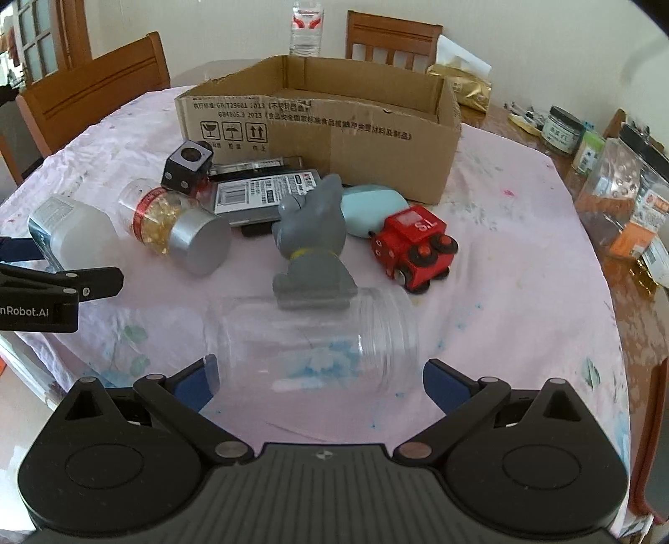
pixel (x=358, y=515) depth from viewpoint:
1.5 inches
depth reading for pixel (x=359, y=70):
14.3 inches
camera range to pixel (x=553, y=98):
35.4 inches
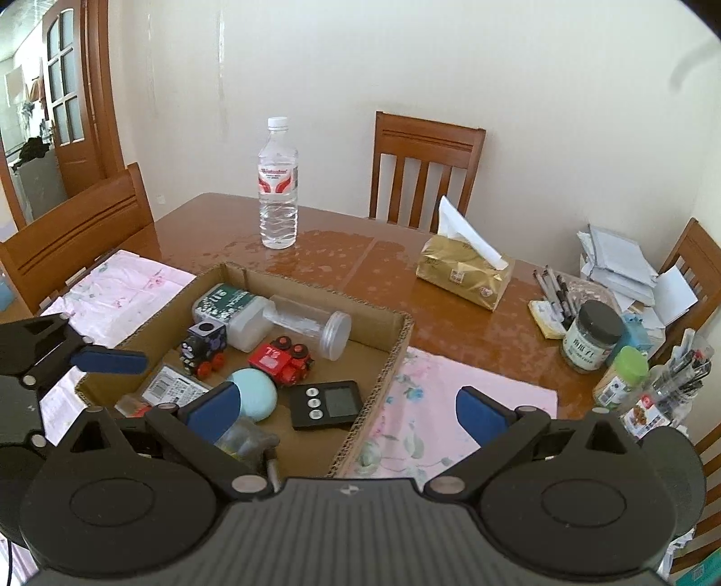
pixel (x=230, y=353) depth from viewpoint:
14.2 inches
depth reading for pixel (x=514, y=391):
13.8 inches
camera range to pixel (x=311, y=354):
14.7 inches
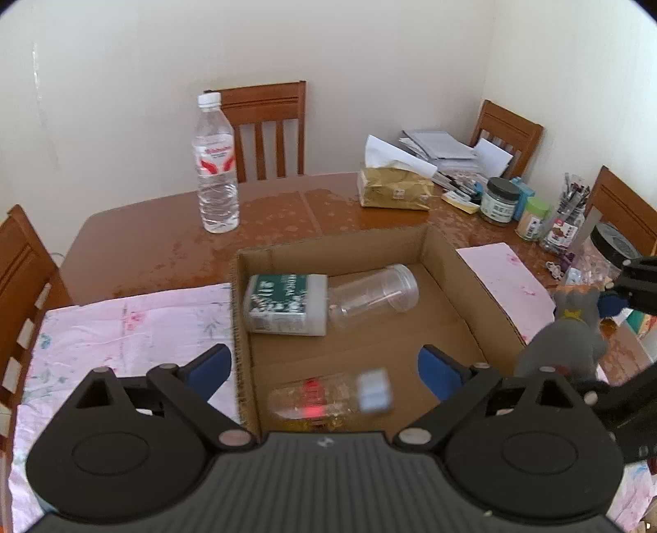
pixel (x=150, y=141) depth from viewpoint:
38.4 inches
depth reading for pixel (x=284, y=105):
40.1 inches
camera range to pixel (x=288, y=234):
18.5 inches
